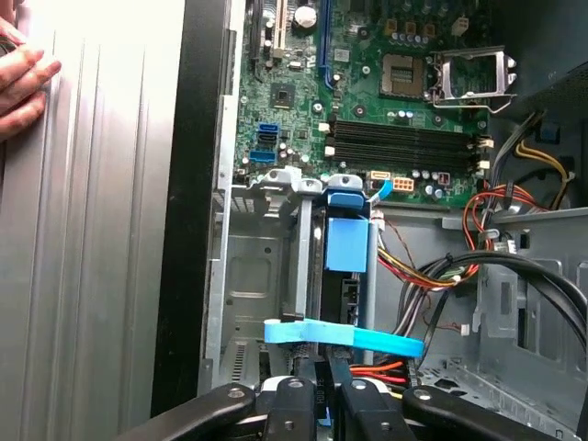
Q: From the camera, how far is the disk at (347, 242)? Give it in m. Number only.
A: 0.183
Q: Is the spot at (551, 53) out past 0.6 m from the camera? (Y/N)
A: N
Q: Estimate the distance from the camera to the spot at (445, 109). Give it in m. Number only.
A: 0.344
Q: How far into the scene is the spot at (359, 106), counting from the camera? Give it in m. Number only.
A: 0.334
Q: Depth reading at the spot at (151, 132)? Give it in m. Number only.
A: 0.334
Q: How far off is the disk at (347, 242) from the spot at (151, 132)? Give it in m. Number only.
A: 0.238
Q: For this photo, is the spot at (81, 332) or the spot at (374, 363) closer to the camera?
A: spot at (374, 363)
